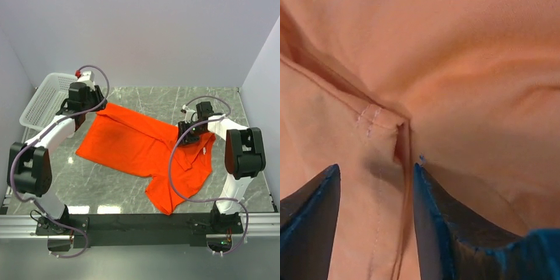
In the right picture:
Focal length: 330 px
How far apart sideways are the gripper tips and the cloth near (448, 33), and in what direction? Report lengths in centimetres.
2.7cm right.

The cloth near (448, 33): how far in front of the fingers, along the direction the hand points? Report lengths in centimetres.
Approximately 2.0cm.

